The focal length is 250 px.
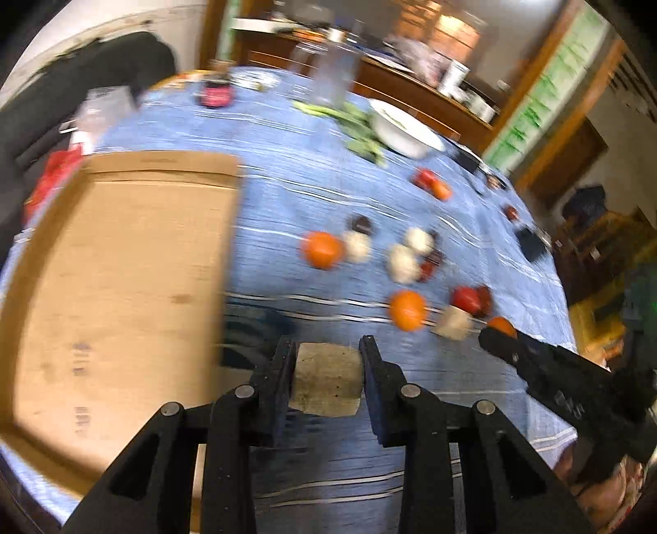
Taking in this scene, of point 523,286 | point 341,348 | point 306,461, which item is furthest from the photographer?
point 523,286

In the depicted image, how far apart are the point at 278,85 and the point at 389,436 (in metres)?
0.626

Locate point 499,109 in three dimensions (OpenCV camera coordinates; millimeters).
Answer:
(689, -670, 670)

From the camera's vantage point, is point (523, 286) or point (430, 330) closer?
point (430, 330)

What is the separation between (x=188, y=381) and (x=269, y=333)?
0.070 metres

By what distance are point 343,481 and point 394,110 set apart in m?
0.571

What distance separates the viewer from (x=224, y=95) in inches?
12.67

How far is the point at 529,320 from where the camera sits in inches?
11.08

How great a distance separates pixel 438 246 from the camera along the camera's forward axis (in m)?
0.306

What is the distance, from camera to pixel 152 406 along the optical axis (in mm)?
124

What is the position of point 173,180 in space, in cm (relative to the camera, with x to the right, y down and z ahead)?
(-16.9, -10.6, 22.6)

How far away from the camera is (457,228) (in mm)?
336

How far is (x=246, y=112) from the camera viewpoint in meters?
0.348

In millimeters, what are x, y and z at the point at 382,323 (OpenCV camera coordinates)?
(50, 42, 220)

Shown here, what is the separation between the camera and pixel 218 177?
0.235 meters

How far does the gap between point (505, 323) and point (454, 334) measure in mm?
57

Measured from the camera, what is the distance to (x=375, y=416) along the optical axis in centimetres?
7.6

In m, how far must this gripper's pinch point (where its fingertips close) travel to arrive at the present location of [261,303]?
0.084

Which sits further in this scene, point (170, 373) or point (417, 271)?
point (417, 271)

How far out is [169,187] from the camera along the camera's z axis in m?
0.222

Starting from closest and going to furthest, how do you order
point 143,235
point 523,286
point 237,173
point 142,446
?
point 142,446
point 143,235
point 237,173
point 523,286

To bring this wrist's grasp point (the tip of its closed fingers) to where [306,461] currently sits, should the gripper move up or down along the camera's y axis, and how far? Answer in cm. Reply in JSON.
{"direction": "down", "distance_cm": 9.3}

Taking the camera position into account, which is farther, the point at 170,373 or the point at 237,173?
the point at 237,173

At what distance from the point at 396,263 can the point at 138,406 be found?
0.827 feet

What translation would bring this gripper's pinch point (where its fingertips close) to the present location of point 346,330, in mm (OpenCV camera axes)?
(16, 10, 76)

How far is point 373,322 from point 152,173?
11.03 inches

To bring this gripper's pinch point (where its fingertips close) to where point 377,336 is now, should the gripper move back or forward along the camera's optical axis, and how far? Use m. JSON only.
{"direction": "forward", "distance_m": 0.081}
